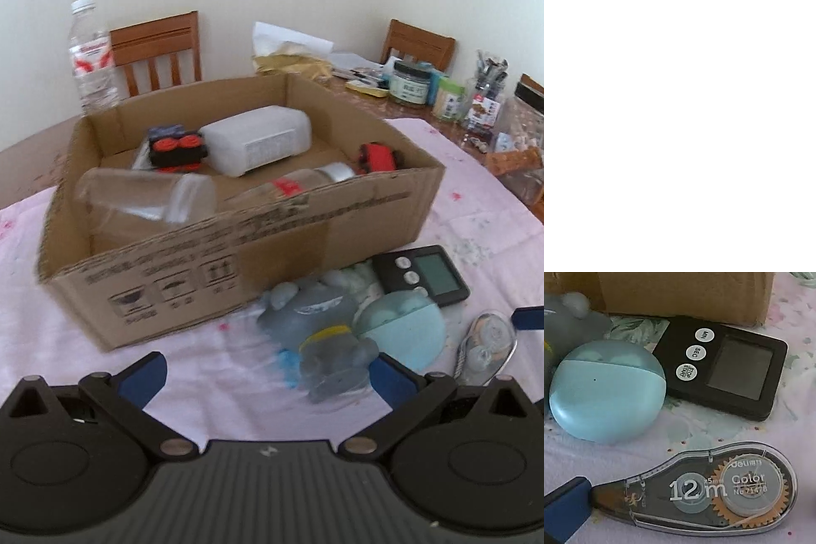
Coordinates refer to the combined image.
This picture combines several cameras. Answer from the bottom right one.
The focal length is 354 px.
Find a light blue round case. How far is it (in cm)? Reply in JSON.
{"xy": [606, 396], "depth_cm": 15.1}
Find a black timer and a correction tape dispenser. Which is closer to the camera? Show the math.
Black timer: at (725, 373), depth ≈ 17.9 cm
Correction tape dispenser: at (715, 490), depth ≈ 14.2 cm
Depths: 14.2 < 17.9
Closer: correction tape dispenser
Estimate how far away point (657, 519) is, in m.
0.135
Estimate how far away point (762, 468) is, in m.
0.146
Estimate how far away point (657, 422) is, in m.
0.171
